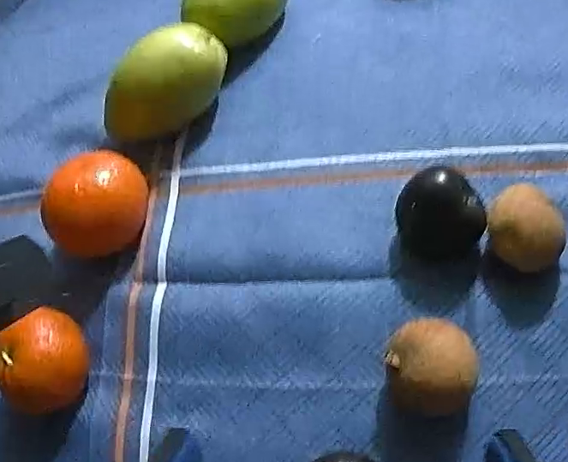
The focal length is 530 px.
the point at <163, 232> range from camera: 184 mm
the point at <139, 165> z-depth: 201 mm
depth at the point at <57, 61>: 252 mm
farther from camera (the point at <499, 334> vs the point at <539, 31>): the point at <539, 31>
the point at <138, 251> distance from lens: 184 mm
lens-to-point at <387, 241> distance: 161 mm
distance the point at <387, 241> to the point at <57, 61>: 202 mm
